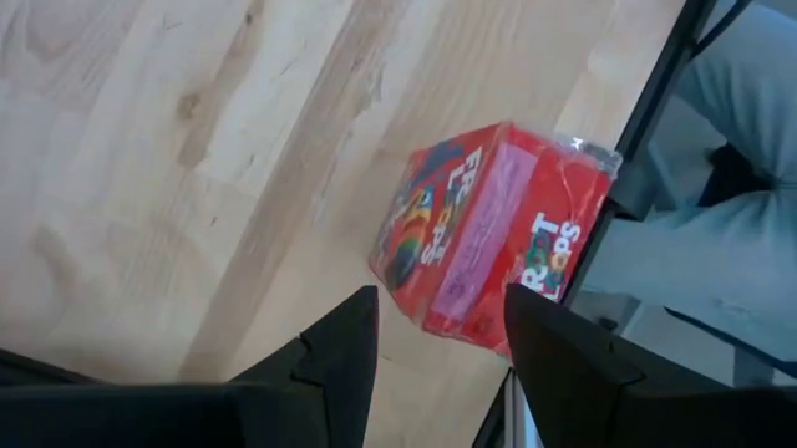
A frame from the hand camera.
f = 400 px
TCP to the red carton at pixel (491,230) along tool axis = 19mm
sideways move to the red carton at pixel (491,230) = right 17mm
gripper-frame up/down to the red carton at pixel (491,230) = up 13mm
